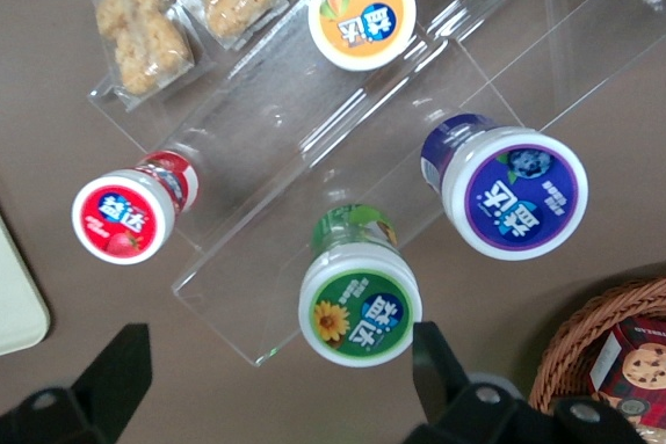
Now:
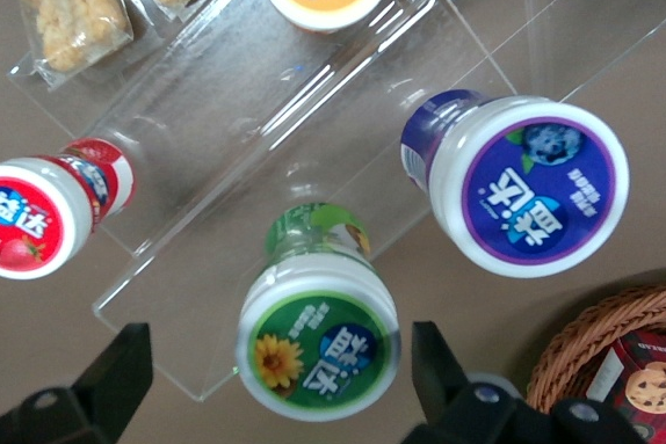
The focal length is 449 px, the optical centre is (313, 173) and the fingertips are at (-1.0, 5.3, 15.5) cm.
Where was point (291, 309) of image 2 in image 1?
[341, 283]
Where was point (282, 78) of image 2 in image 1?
[322, 100]
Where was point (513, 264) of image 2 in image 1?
[503, 250]
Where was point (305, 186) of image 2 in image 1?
[343, 190]
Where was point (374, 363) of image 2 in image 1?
[401, 323]
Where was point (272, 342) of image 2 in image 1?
[326, 306]
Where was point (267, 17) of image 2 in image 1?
[309, 51]
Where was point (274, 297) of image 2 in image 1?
[328, 274]
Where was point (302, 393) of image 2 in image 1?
[348, 345]
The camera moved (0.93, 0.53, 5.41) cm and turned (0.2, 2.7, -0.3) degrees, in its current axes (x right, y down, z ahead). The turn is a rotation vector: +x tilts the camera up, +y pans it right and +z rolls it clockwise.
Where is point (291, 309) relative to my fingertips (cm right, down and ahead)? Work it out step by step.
Same point in image 1: (341, 283)
Lens distortion: small
Without the rotation = (341, 283) rotated by (-0.2, -2.7, 0.3) degrees = (319, 285)
Disparity in x = 319 − 291 = 28 px
Pixels from centre = 319 − 313 = 6 px
Depth = (focal length × move right − pixels from centre × move ahead) / disparity = (449 × 0.93 − 6 × 5.41) / 28 = (417.57 − 32.46) / 28 = 385.11 / 28 = 13.8 cm
Right of the camera = (x − centre x) × depth / focal length = (291 − 313) × 13.8 / 449 = -0.7 cm
Down from the camera = (y − centre y) × depth / focal length = (309 − 173) × 13.8 / 449 = 4.2 cm
Offset = (right, down, depth) − fingertips = (-0.7, 4.2, 13.8) − (-1.0, 5.3, 15.5) = (0.3, -1.1, -1.7) cm
Would closing now pinch that exact spot? maybe
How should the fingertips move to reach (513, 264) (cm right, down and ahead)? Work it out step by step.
Same point in image 1: (503, 250)
Lens distortion: small
Without the rotation = (503, 250) rotated by (-0.2, -2.7, 0.3) degrees = (478, 251)
Disparity in x = 478 − 513 = -35 px
Pixels from centre = 478 − 313 = 165 px
Depth = (focal length × move right − pixels from centre × move ahead) / disparity = (449 × 0.93 − 165 × 5.41) / (-35) = (417.57 − 892.65) / (-35) = -475.08 / (-35) = 13.6 cm
Right of the camera = (x − centre x) × depth / focal length = (513 − 313) × 13.6 / 449 = 6.1 cm
Down from the camera = (y − centre y) × depth / focal length = (264 − 173) × 13.6 / 449 = 2.8 cm
Offset = (right, down, depth) − fingertips = (6.1, 2.8, 13.6) − (-1.0, 5.3, 15.5) = (7.1, -2.5, -1.9) cm
Would closing now pinch that exact spot? no
